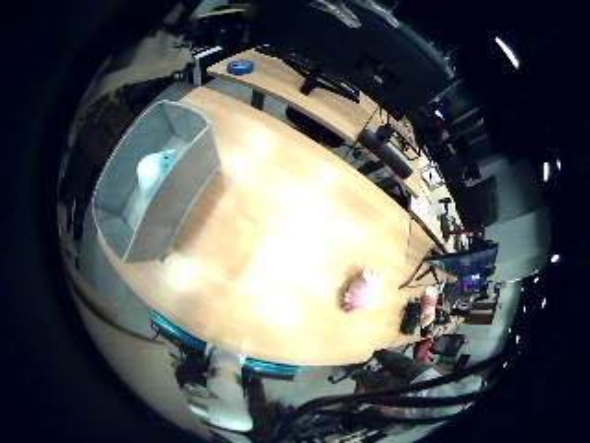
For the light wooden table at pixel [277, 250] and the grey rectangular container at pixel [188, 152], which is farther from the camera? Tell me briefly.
That's the light wooden table.
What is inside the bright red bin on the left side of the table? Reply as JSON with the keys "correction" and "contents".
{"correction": "The bin on the left is grey, not bright red.", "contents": "a pale white and teal object"}
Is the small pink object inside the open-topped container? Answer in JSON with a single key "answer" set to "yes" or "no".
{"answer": "no"}
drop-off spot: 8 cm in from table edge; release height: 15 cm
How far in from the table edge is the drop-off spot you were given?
The drop-off spot is given as 8 cm in from the table edge.
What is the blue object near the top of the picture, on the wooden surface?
It is a blue ring that looks like a roll of tape.
